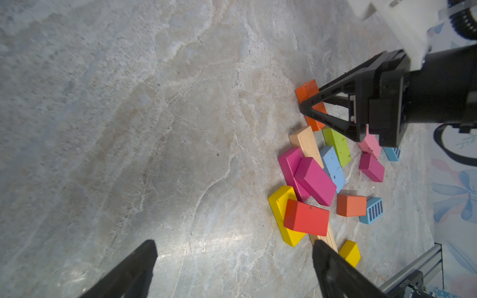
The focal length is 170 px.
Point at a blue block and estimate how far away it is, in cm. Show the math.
Position in the image: (332, 166)
Endpoints: (324, 147), (340, 189)
Size in the image = sqrt((340 - 324)**2 + (189 - 147)**2) = 45 px
Physical size ~ 6.4 cm
Distance from the camera = focal length * physical size / size in the image = 170 * 6.4 / 45 = 24.2 cm
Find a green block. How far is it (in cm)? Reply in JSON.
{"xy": [335, 140], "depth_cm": 24.5}
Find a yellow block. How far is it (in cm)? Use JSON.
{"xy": [284, 195], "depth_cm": 19.1}
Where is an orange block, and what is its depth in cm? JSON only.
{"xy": [307, 90], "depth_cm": 21.7}
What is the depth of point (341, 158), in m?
0.25
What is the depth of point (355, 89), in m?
0.16
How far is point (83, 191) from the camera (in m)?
0.12
